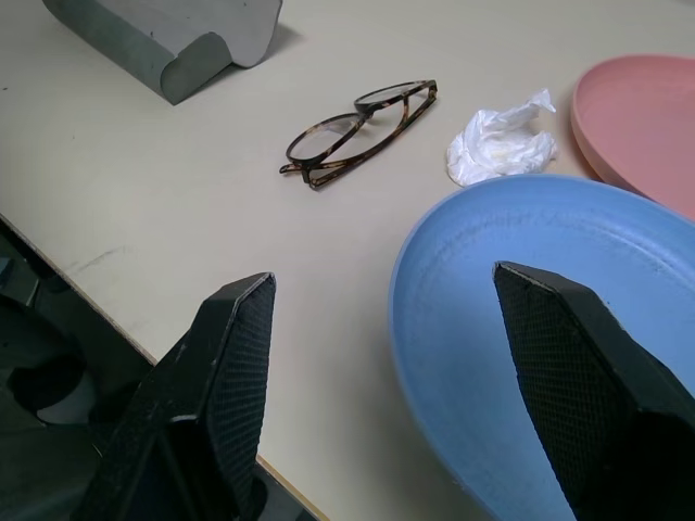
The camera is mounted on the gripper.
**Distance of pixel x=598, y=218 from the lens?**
The distance between the lens and pixel x=598, y=218 is 24.5 cm.

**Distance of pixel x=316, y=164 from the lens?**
The distance between the lens and pixel x=316, y=164 is 25.5 cm.

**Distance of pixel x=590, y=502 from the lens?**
The distance between the lens and pixel x=590, y=502 is 6.6 cm.

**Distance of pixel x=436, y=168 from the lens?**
The distance between the lens and pixel x=436, y=168 is 28.4 cm.

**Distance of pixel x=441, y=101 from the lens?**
The distance between the lens and pixel x=441, y=101 is 32.5 cm.

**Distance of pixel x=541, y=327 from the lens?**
The distance between the lens and pixel x=541, y=327 is 8.0 cm.

